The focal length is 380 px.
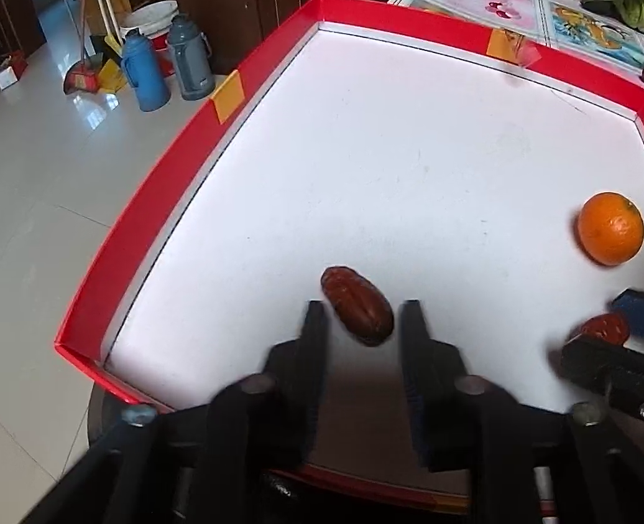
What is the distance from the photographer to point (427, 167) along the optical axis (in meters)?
0.167

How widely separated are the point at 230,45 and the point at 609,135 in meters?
1.564

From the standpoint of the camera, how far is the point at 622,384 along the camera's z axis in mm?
81

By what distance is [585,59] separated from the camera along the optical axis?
24.5 centimetres

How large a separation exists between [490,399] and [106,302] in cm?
12.4

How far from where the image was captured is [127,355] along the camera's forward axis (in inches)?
5.00

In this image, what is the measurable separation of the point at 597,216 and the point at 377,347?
0.338 ft

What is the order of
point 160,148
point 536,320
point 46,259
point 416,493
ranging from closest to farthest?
point 416,493 < point 536,320 < point 46,259 < point 160,148

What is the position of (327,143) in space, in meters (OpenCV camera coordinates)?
(0.002, -0.056, 0.176)

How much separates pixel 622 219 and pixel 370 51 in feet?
0.603

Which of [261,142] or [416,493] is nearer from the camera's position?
[416,493]

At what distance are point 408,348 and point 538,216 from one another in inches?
4.04

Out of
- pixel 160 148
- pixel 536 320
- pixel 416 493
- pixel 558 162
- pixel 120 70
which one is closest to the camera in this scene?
pixel 416 493

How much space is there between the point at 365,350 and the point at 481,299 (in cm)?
4.7

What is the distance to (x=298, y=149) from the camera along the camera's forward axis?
0.175m

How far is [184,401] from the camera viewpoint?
0.120m

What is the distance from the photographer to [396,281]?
139 millimetres

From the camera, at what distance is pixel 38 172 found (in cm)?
132.2

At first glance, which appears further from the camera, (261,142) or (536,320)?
(261,142)

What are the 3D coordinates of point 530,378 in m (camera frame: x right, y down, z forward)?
(0.072, 0.043, 0.117)

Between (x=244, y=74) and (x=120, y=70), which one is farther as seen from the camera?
(x=120, y=70)

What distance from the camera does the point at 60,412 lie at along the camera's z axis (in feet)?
2.716

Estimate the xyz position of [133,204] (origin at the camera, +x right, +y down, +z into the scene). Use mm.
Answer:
(-70, -19, 128)
